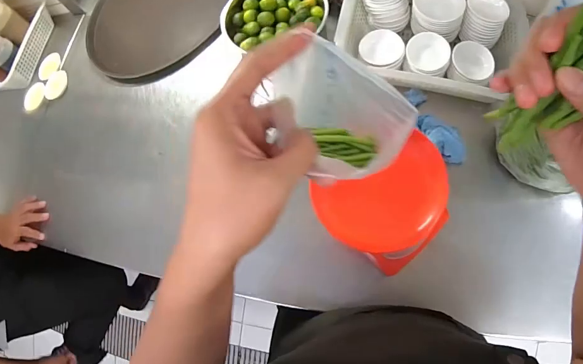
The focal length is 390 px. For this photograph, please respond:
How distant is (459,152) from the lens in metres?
0.582

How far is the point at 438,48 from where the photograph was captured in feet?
1.916

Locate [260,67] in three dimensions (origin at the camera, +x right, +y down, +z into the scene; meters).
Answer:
(-0.020, -0.071, 0.234)

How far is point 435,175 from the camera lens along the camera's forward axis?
0.453m

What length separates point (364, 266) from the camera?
0.629 meters

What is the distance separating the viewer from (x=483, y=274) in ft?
1.971

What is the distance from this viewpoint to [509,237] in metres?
0.586

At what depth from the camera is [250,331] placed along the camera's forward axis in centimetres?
144.8

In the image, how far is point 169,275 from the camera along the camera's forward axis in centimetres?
25.7

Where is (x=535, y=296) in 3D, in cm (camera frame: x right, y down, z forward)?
(42.0, 19.3, 55.6)

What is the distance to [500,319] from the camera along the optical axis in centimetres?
57.9
